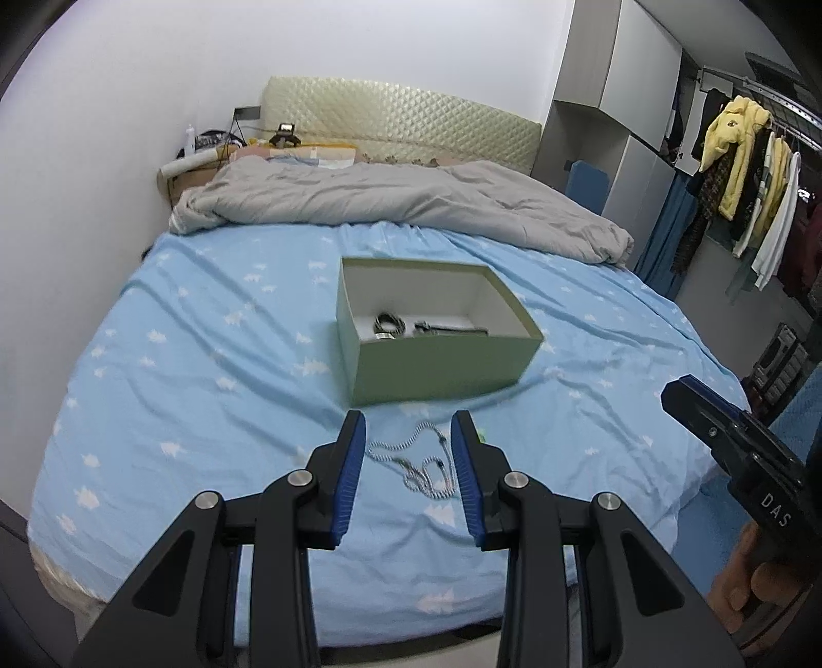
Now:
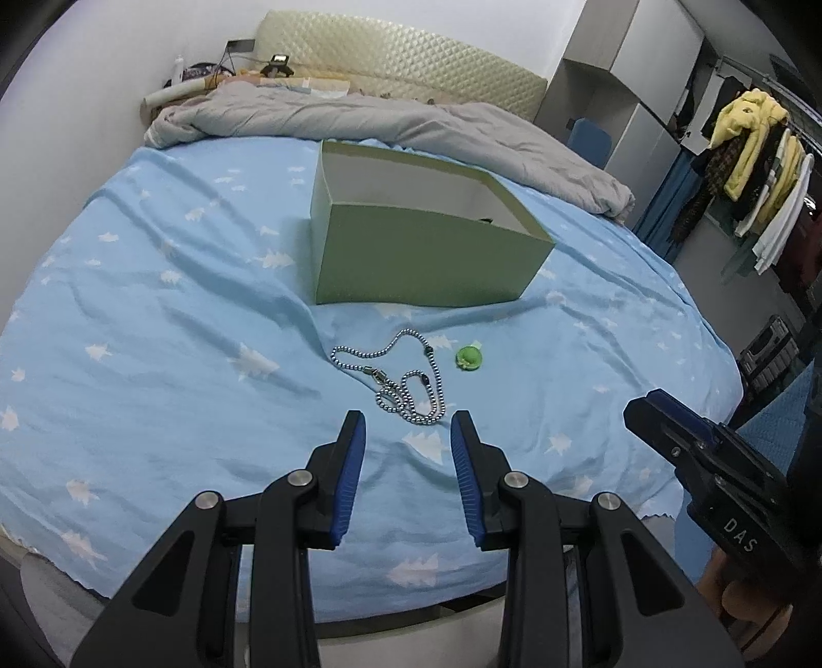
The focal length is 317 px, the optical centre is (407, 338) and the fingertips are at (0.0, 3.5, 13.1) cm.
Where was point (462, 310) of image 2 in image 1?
[470, 400]
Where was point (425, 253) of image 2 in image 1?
[436, 365]
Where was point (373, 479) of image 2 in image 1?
[404, 541]
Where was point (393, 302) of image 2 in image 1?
[413, 401]
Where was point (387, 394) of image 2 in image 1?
[411, 478]
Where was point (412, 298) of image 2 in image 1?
[428, 396]
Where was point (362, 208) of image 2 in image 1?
[385, 342]
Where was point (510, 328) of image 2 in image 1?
[511, 409]
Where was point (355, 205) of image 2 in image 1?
[379, 340]
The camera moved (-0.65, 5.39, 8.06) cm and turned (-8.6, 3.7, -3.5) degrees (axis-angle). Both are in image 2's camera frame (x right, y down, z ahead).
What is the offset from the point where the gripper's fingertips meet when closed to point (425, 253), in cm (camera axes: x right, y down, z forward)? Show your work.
Same point in image 1: (436, 365)
Lens distortion: small
Without the rotation = (436, 365) rotated by (8.6, -3.7, 3.5) degrees = (415, 318)
Shift in y = 318 − 253 = 65 px
Pixels from centre = 318 − 338 = -20 px
Depth = (focal length × move down − pixels from centre × move ahead) ÷ shift = (317 × 5.39 − (-20) × 8.06) ÷ 65 = (1708.63 − (-161.2)) ÷ 65 = 1869.83 ÷ 65 = 28.8 cm
Right of the camera ≈ 1.7 cm
Down from the camera ≈ -7.9 cm
Offset = (right, down, depth) − fingertips = (1.7, -7.9, 28.8) − (0.0, 3.5, 13.1) = (1.7, -11.4, 15.7) cm
If I closed now, would that point be between the fingertips? no
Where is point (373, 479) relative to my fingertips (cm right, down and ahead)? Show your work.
Same point in image 1: (404, 541)
Lens distortion: too large to triangulate
Depth by eye ≈ 19.6 cm
Right of the camera ≈ -2.3 cm
Down from the camera ≈ 9.4 cm
Offset = (right, down, depth) − fingertips = (-2.3, 9.4, 19.6) − (0.0, 3.5, 13.1) = (-2.3, 5.9, 6.5) cm
If I closed now, would that point be between the fingertips? no
